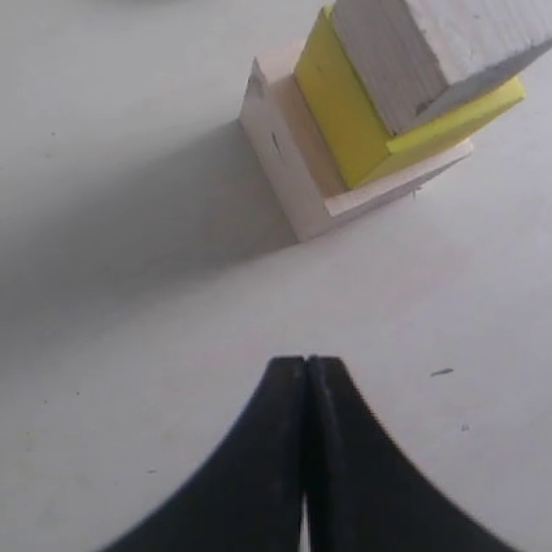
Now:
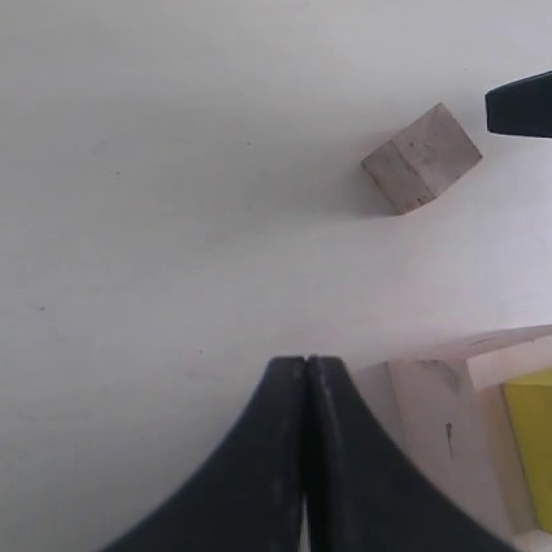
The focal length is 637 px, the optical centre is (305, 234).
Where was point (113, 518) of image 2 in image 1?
[0, 281]
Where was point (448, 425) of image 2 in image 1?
[272, 134]
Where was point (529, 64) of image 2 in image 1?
out of view
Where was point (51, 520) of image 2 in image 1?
out of view
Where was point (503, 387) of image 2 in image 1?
[295, 75]
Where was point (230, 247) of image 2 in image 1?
[62, 38]
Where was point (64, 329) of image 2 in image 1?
out of view
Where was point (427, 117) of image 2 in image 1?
out of view
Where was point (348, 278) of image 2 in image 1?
[187, 48]
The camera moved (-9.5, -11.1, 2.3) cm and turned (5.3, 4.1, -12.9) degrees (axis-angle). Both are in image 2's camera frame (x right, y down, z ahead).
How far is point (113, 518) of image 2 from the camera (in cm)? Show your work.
In image 1: (0, 281)
Lens distortion: small
With the camera's turn undone = (0, 281) rotated by (-5.3, -4.1, 12.9) degrees = (-70, 265)
Shift in y = 265 - 518 = -253 px
Pixels from centre = 265 - 234 = 31 px
Depth = (focal length * move down - pixels from centre * move ahead) / shift = (637 * (-11.1) - 31 * 2.3) / (-253) = (-7070.7 - 71.3) / (-253) = -7142 / (-253) = 28.2 cm
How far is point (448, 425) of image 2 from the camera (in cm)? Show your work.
In image 1: (272, 134)
Lens distortion: small
With the camera's turn undone = (272, 134) rotated by (-5.3, -4.1, 12.9) degrees = (244, 183)
Shift in y = 183 - 425 = -242 px
Pixels from centre = 183 - 234 = -51 px
Depth = (focal length * move down - pixels from centre * move ahead) / shift = (637 * (-11.1) - (-51) * 2.3) / (-242) = (-7070.7 - (-117.3)) / (-242) = -6953.4 / (-242) = 28.7 cm
